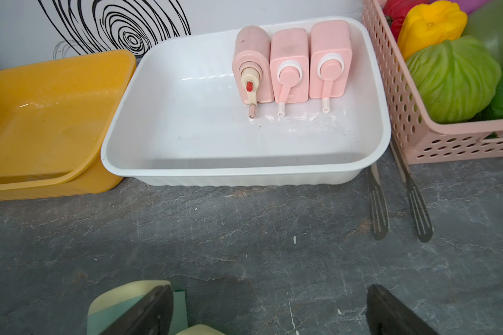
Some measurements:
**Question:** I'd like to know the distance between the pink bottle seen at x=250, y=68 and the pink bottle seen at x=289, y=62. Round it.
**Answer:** 2 inches

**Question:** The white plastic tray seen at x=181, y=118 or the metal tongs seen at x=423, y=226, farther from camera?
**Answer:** the white plastic tray

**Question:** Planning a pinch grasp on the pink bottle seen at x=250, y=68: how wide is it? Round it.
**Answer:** 2 inches

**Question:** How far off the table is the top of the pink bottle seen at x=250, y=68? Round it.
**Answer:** 3 inches

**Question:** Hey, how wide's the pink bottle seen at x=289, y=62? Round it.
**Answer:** 2 inches

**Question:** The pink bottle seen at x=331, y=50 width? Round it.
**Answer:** 2 inches

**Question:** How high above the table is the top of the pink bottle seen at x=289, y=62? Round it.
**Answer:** 3 inches

